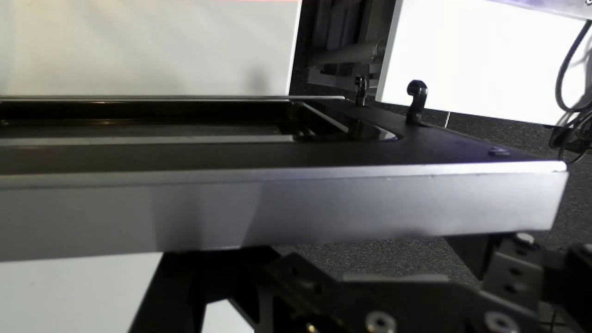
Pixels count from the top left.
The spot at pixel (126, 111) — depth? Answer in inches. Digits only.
10.8
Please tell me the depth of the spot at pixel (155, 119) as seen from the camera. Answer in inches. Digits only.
11.0
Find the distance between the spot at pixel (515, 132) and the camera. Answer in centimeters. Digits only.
143.4
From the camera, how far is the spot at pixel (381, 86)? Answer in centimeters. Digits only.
52.0
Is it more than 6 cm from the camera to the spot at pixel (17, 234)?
yes
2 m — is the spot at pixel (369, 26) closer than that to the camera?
yes
